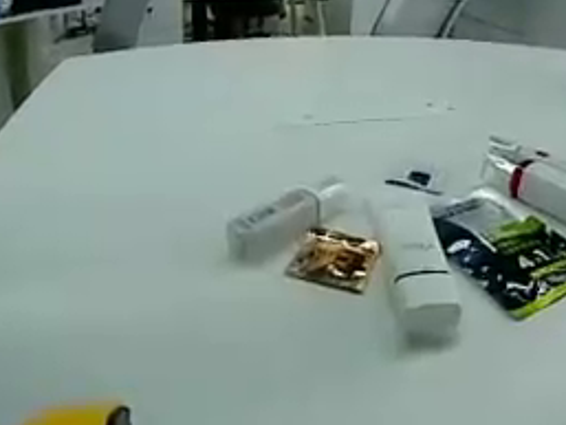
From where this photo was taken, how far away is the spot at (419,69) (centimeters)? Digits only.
91.4
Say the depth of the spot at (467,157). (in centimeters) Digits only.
54.1
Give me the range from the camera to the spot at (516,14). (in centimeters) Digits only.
293.6
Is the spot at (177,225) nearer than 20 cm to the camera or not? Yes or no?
No
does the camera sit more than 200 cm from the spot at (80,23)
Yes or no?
Yes
